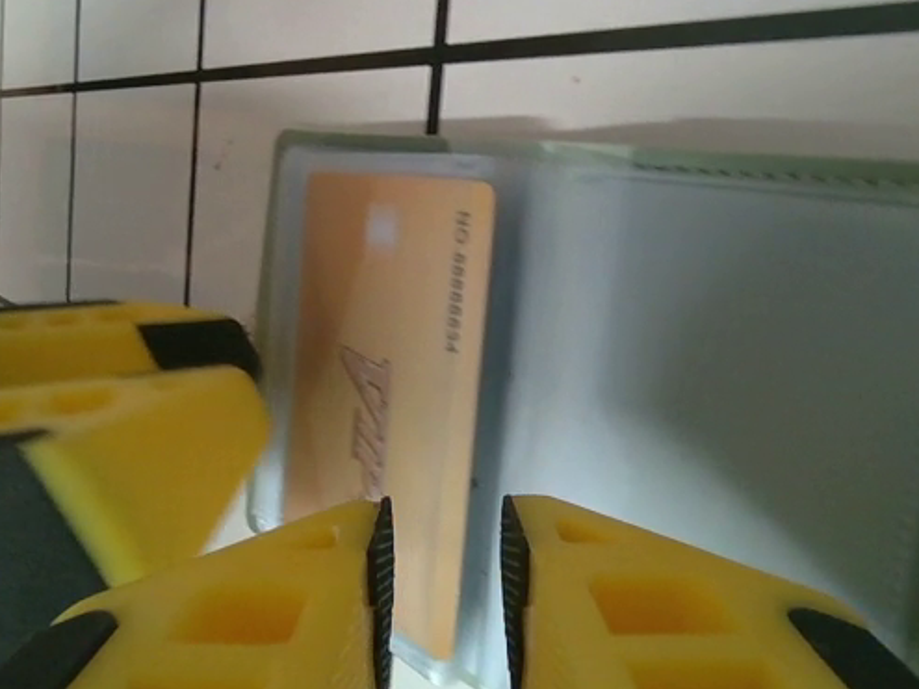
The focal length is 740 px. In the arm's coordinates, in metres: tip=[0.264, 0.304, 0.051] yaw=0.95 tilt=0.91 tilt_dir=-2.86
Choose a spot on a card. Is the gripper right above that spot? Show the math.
Card: at (398, 244)
Spot straight below the gripper: (587, 489)
Offset right in the image ~ -0.036 m
Offset up in the image ~ 0.040 m
Image right, in the arm's axes = (cos(yaw), sin(yaw)) = (cos(0.95), sin(0.95)) = (0.582, 0.813)
Image up, in the arm's axes = (-sin(yaw), cos(yaw)) = (-0.813, 0.582)
Move = offset right * image right + offset up * image up = -0.036 * (0.582, 0.813) + 0.040 * (-0.813, 0.582) = (-0.053, -0.006) m
Goal = tip + move = (0.264, 0.304) + (-0.053, -0.006) = (0.211, 0.298) m
Length of the move = sqrt((-0.053)**2 + (-0.006)**2) = 0.053 m
Lined up (within 0.02 m)? 0.053 >= 0.02, so no
